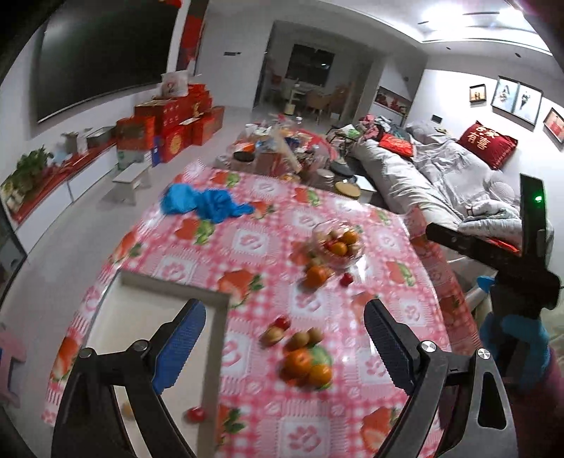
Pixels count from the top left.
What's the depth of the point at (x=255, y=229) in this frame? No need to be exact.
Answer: ~50 centimeters.
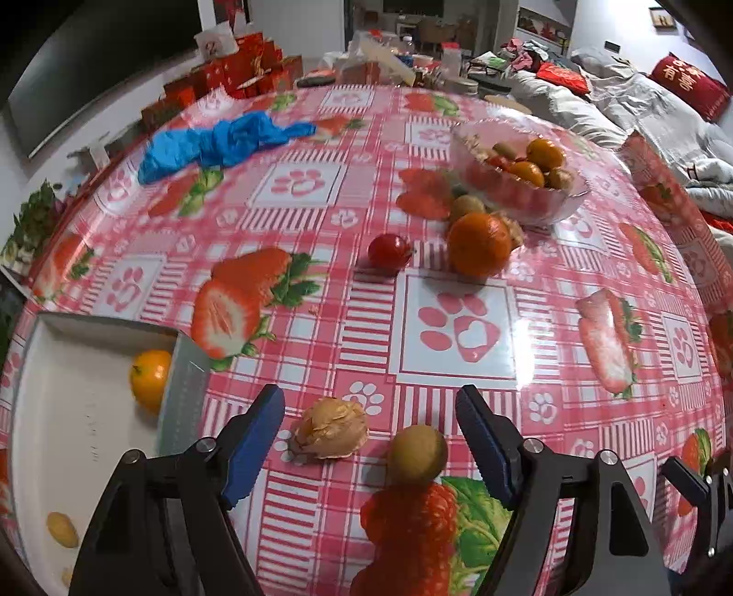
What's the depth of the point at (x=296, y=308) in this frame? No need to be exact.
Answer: ~16 centimeters.
